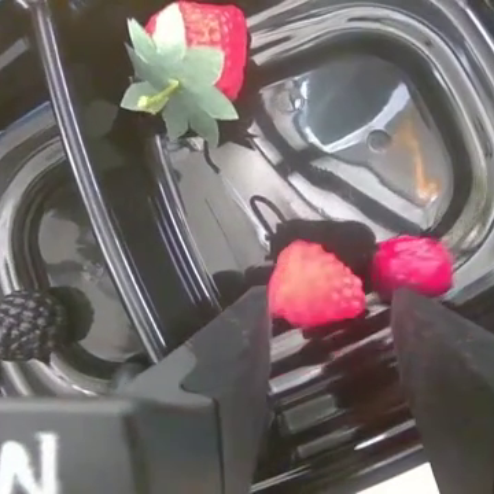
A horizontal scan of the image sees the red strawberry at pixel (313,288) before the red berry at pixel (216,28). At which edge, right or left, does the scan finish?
Left.
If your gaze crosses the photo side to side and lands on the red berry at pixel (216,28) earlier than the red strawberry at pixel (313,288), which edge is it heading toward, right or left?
Right.
